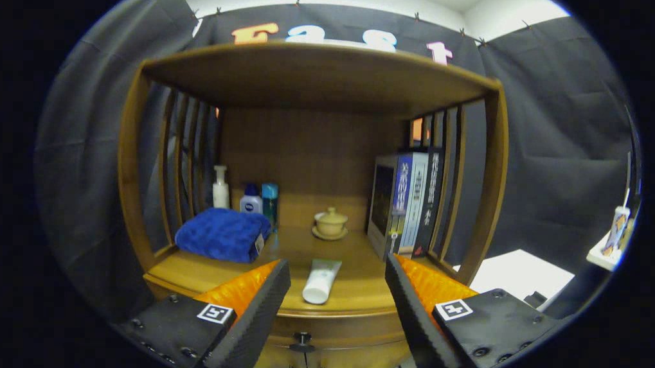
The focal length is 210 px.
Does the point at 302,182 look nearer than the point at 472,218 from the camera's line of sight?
Yes

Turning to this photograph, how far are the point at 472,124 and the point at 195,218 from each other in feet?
3.451

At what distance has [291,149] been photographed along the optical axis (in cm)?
55.6

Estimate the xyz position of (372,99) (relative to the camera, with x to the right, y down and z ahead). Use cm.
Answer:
(9.3, -20.3, 40.0)

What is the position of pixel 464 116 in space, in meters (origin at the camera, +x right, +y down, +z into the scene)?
(0.255, -0.143, 0.314)

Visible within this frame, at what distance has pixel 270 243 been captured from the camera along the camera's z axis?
18.09 inches

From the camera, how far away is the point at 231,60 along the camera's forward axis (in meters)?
0.224

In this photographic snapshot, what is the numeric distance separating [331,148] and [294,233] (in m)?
0.280

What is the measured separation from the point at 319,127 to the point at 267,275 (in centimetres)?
49.7

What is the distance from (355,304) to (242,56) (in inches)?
17.08

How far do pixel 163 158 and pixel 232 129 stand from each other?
0.274 meters

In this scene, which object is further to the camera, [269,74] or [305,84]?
[305,84]

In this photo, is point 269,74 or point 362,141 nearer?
point 269,74

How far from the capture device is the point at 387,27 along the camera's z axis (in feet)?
2.619

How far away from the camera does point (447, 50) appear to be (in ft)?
2.717

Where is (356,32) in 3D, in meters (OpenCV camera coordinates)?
(0.135, -0.885, 0.793)

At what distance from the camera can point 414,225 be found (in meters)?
0.377

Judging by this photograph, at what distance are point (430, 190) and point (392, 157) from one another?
10.5 centimetres

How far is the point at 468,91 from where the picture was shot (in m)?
0.260

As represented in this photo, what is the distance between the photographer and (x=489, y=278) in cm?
45.1

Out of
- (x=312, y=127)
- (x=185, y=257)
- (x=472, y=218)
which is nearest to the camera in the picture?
(x=185, y=257)

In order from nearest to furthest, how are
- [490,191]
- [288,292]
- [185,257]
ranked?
1. [490,191]
2. [288,292]
3. [185,257]

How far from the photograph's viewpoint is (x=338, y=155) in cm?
56.5
